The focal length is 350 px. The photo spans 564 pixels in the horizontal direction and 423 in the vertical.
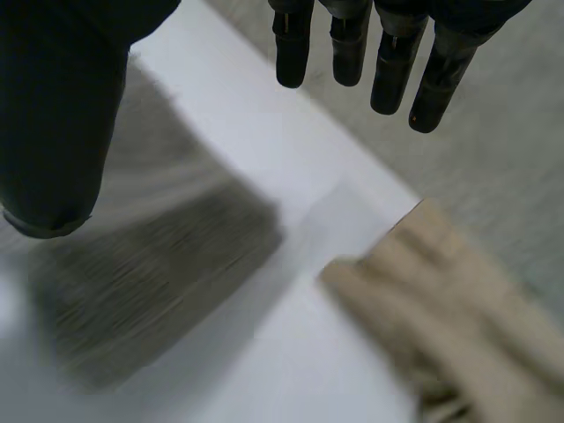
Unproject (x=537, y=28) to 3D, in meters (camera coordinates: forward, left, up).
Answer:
(0.465, -0.349, 0.243)

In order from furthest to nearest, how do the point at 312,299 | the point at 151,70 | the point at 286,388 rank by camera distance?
the point at 151,70 > the point at 312,299 > the point at 286,388

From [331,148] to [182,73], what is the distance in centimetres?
25.2

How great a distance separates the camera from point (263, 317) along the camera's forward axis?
24.5cm

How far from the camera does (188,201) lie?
0.909 ft

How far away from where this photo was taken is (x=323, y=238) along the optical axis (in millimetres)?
356

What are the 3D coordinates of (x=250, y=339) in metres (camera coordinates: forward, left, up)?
(0.229, 0.019, -0.087)

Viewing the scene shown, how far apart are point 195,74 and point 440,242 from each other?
338mm

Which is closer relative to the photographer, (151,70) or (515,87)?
(151,70)

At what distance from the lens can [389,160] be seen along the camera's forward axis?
0.604 m

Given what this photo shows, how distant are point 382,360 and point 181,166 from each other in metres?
0.237

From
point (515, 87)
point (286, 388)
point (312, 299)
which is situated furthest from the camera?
point (515, 87)

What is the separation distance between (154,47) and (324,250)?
0.311m

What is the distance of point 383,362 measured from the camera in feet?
0.948

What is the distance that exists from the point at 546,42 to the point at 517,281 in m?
0.376

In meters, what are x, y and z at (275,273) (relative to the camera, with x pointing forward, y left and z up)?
(0.279, 0.003, -0.052)

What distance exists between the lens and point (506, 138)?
524mm

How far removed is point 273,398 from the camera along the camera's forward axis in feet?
0.694

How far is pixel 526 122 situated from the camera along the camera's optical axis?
1.664 feet

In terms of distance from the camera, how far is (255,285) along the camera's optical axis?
0.260 meters

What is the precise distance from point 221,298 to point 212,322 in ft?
0.062

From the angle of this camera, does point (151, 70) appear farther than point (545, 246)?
No

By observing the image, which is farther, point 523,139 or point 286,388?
point 523,139
